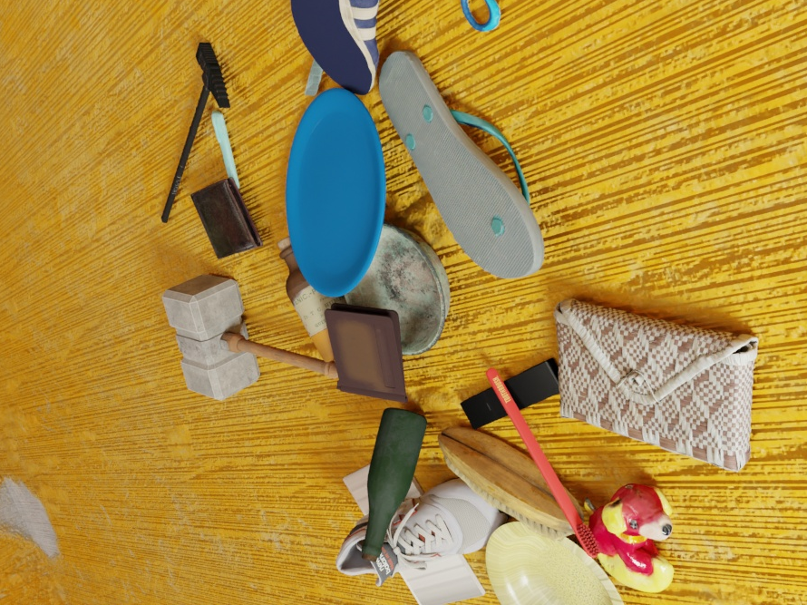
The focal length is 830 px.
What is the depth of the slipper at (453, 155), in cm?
79.9
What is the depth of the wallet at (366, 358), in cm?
94.3
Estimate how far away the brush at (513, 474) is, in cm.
90.2
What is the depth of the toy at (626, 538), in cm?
81.7
